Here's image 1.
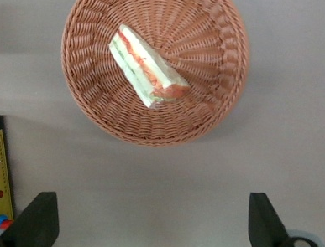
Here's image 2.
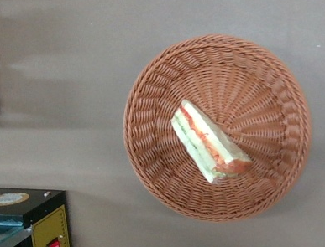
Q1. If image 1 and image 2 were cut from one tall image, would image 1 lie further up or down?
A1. down

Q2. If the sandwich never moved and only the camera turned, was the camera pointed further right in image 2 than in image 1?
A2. no

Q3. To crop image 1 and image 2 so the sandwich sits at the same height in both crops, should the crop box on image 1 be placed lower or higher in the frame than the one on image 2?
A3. higher

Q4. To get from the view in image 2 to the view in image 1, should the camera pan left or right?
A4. right

